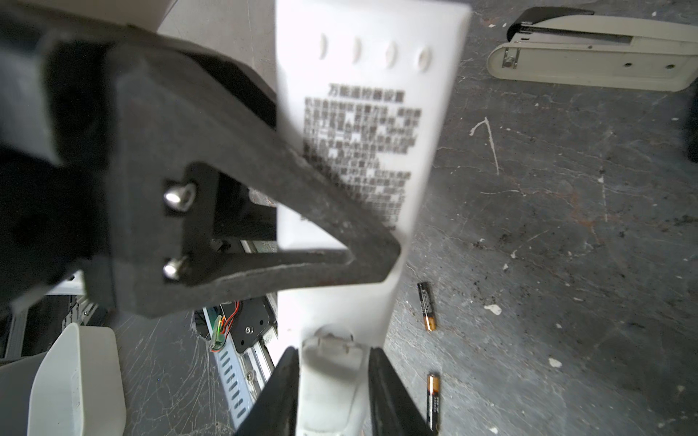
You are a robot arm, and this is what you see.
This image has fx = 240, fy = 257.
> If a detector's box for the beige-and-black stapler at column 589, row 68 landed squarely on the printed label at column 362, row 132, is the box displaced to the right or left of where it belongs? Format: JSON
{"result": "left"}
> Would you agree or disagree with calling it a mistake to say the beige-and-black stapler at column 589, row 68 is left of the gripper from the camera's view? Format: JSON
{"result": "agree"}
